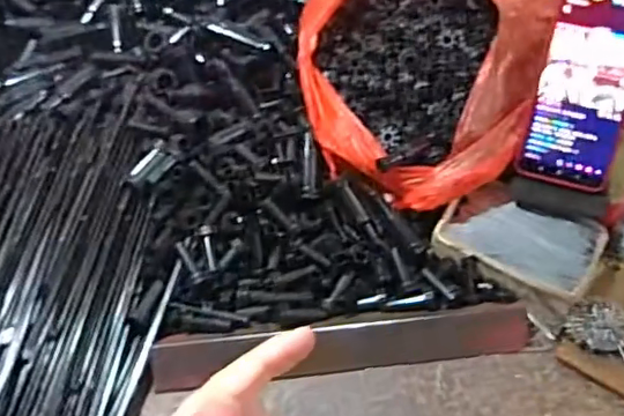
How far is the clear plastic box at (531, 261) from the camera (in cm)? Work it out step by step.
Opposite edges: (455, 199), (591, 285)
True size ~ 13.7 cm
Size in pixels = sqrt((591 - 455)**2 + (285 - 199)**2) = 161 px
Focal length ~ 670 px
Depth = focal length * true size / size in pixels = 670 * 13.7 / 161 = 57.0 cm
